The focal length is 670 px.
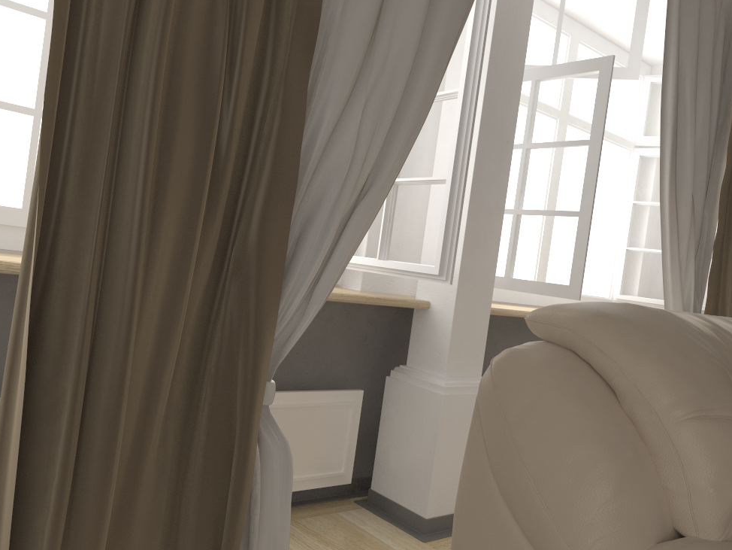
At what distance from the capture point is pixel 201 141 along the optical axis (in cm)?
124

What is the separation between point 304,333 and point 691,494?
152 cm

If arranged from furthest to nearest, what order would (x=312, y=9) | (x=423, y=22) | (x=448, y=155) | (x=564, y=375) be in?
(x=448, y=155) → (x=423, y=22) → (x=312, y=9) → (x=564, y=375)

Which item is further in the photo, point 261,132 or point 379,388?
point 379,388

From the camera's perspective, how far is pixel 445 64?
5.61 feet

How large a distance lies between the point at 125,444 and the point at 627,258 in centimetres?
343

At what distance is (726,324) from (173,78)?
1.30m

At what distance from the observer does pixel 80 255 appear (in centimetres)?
112

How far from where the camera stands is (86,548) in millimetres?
1136

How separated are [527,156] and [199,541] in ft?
6.55

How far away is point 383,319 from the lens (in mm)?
2647

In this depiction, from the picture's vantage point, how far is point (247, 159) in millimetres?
1404

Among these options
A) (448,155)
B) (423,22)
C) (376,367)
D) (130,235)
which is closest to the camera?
(130,235)

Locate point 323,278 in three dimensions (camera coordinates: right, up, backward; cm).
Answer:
(-10, -1, -154)

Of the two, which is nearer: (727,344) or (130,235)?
(130,235)

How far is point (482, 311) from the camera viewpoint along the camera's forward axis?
8.09 feet

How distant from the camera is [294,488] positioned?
7.59ft

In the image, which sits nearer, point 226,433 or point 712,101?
point 226,433

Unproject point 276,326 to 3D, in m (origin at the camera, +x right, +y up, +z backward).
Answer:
(-0.20, -0.11, -1.47)

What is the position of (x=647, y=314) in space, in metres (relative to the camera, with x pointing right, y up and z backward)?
(0.56, -0.08, -1.34)

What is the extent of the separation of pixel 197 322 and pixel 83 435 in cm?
32

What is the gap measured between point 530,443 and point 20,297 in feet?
2.99

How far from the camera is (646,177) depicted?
3.93m
